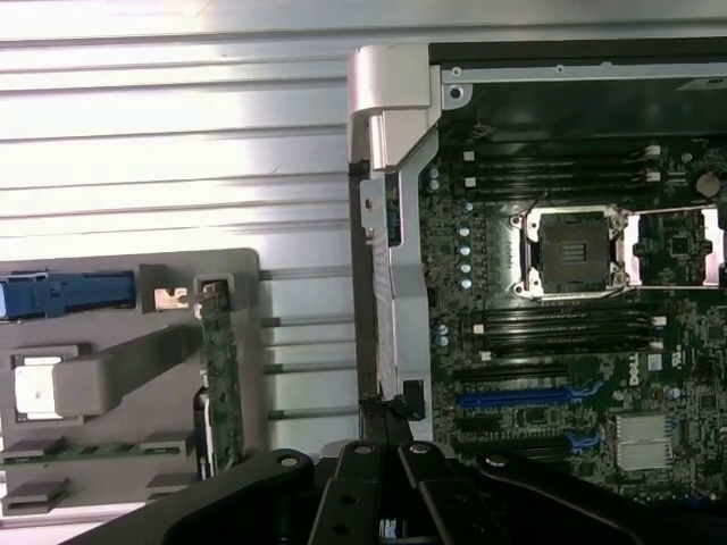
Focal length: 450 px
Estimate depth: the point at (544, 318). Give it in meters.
I'd estimate 0.363 meters.
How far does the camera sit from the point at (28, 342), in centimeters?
Somewhere near 36.3 centimeters.
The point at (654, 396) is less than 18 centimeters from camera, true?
No
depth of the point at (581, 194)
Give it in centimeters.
It's roughly 36.1 centimeters from the lens.
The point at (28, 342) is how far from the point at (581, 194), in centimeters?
Roughly 46.7 centimeters.
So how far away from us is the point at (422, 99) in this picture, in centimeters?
Around 20.8 centimeters.
